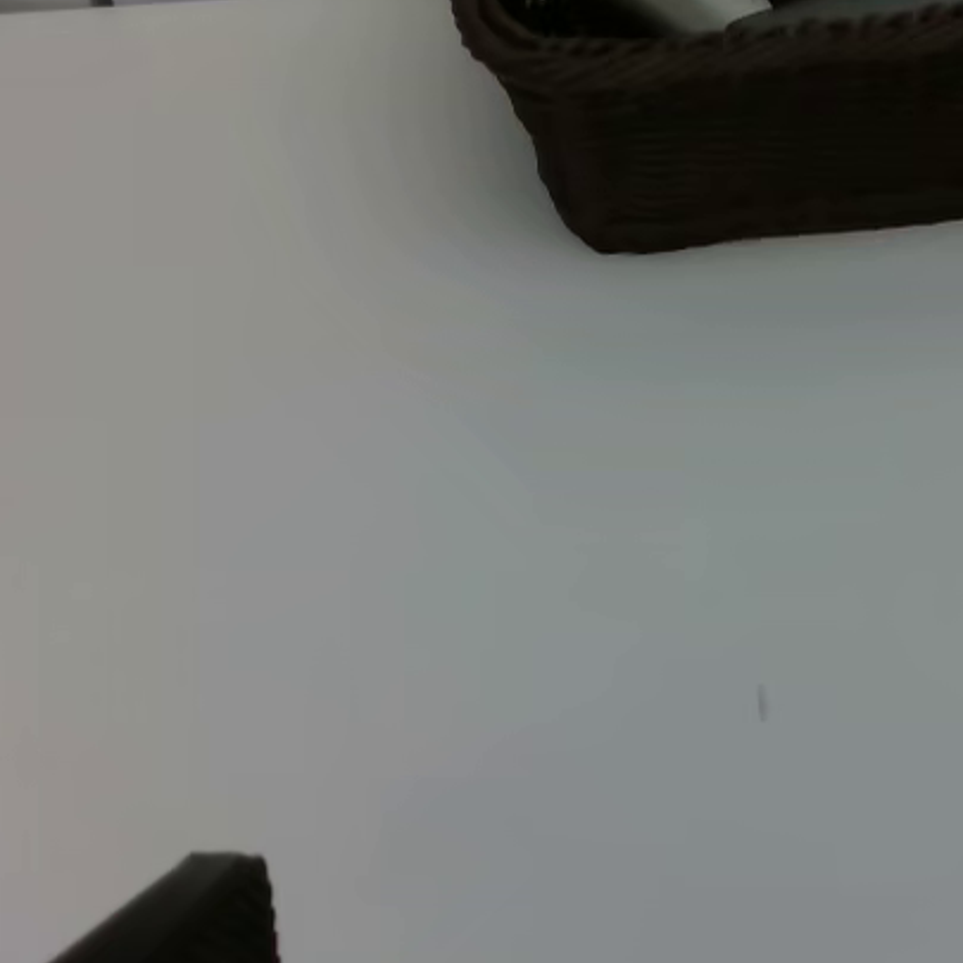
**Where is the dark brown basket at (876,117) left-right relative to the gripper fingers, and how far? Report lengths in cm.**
6.0 right

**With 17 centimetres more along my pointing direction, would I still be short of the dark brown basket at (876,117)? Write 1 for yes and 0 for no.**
1

